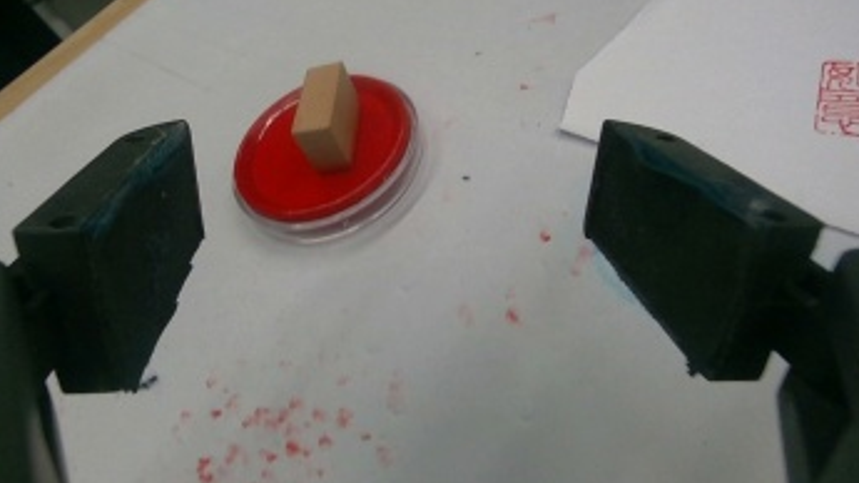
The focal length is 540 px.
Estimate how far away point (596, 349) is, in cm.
14.9
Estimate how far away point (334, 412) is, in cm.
16.4
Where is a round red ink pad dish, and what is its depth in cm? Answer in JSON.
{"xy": [280, 173], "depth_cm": 21.7}
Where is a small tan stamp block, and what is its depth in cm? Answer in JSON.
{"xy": [327, 115], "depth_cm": 19.0}
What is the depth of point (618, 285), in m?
0.16
